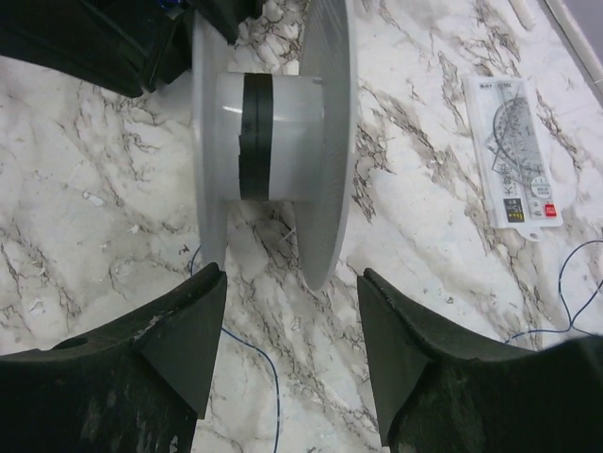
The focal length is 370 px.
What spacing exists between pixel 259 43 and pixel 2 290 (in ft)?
1.055

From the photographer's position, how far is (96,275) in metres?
0.303

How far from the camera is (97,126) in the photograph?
33.3cm

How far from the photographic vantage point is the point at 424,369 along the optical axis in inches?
2.64

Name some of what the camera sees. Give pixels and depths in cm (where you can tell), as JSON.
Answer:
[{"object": "protractor pack", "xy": [513, 156], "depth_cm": 39.0}, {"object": "dark band", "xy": [254, 137]}]

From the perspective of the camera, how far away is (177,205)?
0.327 metres

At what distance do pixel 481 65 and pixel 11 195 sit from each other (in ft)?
1.607

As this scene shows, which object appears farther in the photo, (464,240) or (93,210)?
(464,240)

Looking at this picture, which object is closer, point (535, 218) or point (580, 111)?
point (535, 218)

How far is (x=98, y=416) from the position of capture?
6.1 centimetres

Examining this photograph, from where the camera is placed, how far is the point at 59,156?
1.056 feet

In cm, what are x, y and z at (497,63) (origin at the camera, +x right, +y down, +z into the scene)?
(22.3, -19.1, 42.3)

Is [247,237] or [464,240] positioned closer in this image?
[247,237]

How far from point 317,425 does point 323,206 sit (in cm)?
20.1

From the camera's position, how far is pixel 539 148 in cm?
39.6

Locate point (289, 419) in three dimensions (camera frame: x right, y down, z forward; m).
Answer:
(-0.012, 0.155, 0.299)

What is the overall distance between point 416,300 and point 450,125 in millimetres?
190

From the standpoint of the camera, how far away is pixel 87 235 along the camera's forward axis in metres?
0.309
